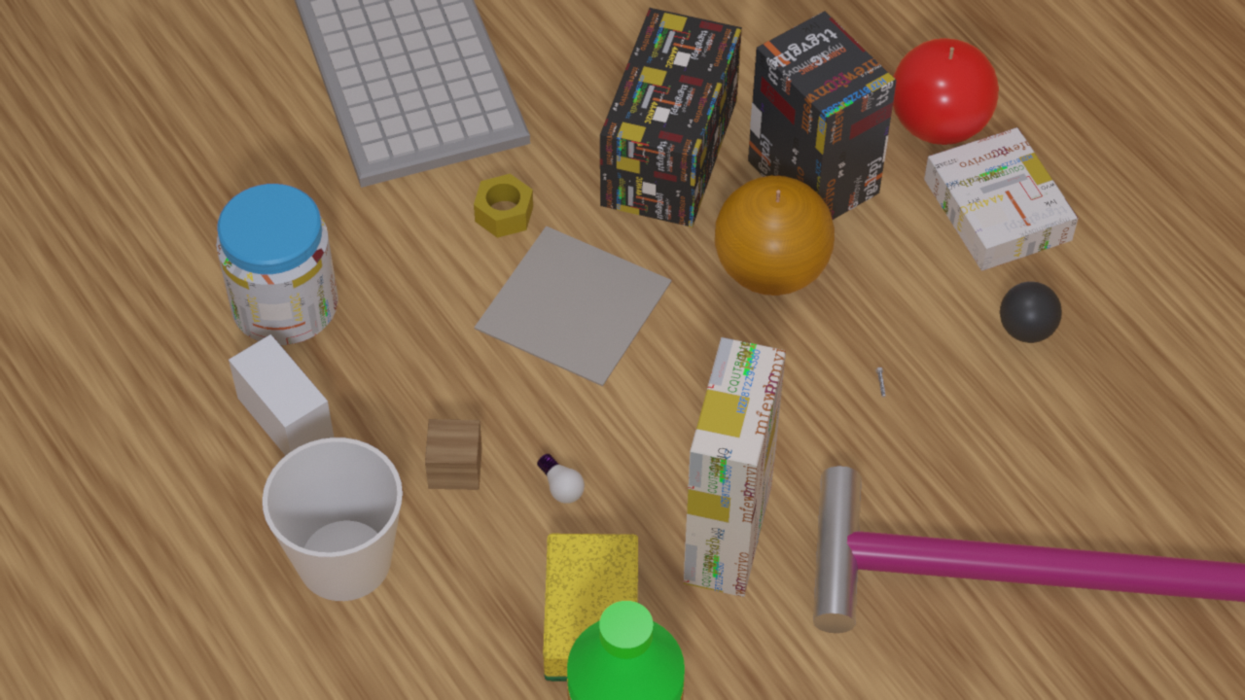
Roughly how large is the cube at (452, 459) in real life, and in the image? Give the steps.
True size ≈ 4.5 cm
Endpoints: (452, 488), (454, 420)
Size in the image = √((454 − 452)² + (488 − 420)²) = 68 px
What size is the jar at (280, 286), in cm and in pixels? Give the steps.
True size ≈ 11.3 cm
Endpoints: (261, 185), (292, 343)
Size in the image = √((292 − 261)² + (343 − 185)²) = 161 px
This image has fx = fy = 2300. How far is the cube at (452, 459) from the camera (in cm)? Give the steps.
Distance from the camera = focal length × true size ÷ size in the image = 2300 × 4.5 ÷ 68 = 152.2 cm
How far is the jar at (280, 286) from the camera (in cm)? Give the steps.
Distance from the camera = focal length × true size ÷ size in the image = 2300 × 11.3 ÷ 161 = 161.4 cm
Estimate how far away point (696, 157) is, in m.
1.606
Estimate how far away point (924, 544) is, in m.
1.487
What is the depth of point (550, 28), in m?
1.779
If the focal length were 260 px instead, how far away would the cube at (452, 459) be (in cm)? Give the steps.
Distance from the camera = focal length × true size ÷ size in the image = 260 × 4.5 ÷ 68 = 17.2 cm
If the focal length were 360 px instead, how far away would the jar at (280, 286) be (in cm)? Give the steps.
Distance from the camera = focal length × true size ÷ size in the image = 360 × 11.3 ÷ 161 = 25.3 cm
